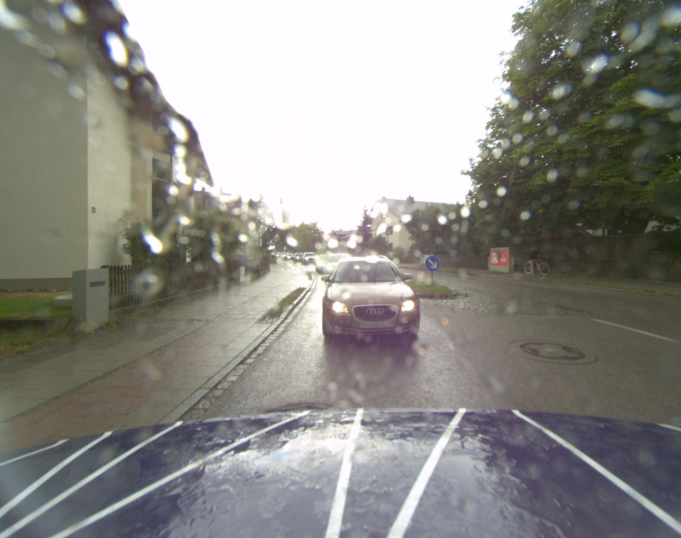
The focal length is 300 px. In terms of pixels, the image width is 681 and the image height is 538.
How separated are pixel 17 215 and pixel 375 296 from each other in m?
10.3

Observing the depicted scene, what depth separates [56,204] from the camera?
913 centimetres

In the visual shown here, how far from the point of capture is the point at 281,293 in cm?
1215

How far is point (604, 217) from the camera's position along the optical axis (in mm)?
11112

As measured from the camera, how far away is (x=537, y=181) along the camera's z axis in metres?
11.4

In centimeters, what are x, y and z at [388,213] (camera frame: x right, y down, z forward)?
(799, -897, 4793)

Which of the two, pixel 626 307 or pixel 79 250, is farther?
pixel 79 250

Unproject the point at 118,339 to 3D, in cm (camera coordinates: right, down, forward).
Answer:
(-409, 130, 599)

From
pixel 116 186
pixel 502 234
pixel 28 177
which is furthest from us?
pixel 502 234

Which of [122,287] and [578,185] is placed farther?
[578,185]

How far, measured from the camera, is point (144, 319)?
727cm

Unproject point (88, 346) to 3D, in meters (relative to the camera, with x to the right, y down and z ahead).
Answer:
(-4.23, 1.30, 5.50)

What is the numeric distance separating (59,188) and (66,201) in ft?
1.20

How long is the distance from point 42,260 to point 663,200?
19.0 meters

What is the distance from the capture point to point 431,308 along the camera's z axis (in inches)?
339

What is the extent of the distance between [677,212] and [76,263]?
1898 centimetres

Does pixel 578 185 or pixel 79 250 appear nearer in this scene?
pixel 79 250

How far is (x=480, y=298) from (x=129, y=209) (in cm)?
1408

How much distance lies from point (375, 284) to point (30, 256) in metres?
9.73

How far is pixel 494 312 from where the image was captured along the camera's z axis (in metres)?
7.56

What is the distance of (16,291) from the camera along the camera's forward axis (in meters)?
9.04

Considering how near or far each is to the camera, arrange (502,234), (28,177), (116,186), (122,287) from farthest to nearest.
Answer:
(502,234)
(116,186)
(28,177)
(122,287)

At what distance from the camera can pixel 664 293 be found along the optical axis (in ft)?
29.4
